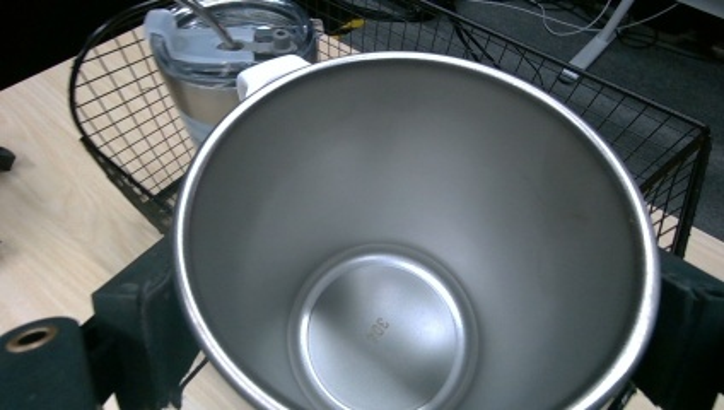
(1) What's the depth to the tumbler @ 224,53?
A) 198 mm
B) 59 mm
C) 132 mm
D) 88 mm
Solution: A
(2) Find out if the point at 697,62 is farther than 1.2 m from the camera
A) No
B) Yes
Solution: B
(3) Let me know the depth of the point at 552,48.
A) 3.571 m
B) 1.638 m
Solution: B
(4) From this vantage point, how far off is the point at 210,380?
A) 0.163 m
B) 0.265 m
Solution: B
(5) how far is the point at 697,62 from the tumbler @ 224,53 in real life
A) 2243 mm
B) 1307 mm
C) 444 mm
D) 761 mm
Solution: A
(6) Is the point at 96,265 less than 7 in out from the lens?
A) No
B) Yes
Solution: A
